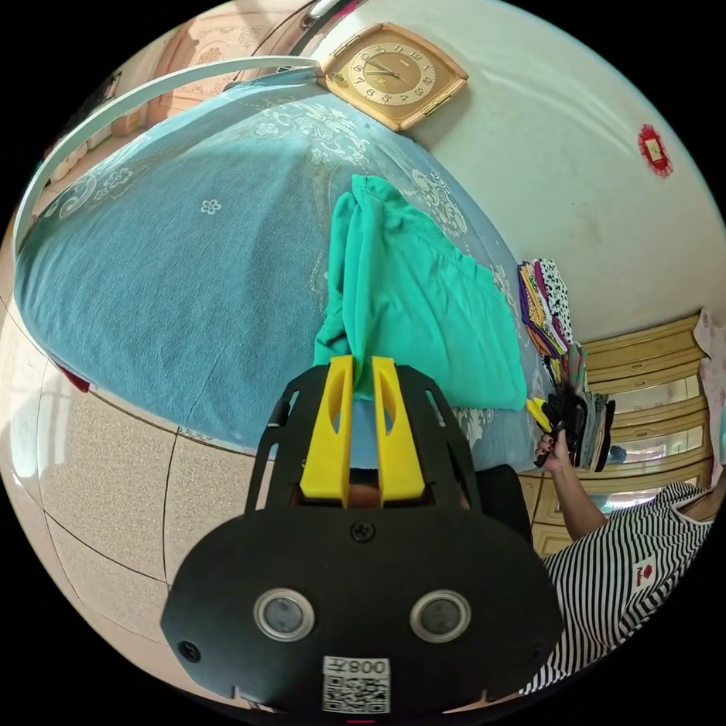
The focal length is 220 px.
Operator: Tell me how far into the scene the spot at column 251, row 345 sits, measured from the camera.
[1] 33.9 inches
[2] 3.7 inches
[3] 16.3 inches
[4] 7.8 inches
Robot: 4
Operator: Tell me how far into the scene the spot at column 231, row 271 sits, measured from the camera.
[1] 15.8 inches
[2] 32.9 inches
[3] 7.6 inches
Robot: 3
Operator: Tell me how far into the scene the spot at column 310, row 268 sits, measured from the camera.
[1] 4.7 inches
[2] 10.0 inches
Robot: 2
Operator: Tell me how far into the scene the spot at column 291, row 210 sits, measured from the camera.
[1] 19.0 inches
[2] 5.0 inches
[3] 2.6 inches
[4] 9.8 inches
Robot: 4
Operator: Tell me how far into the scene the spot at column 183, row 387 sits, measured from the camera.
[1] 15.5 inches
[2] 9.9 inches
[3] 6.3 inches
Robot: 3
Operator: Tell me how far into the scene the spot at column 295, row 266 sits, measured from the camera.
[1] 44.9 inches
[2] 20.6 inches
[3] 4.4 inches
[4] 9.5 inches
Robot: 4
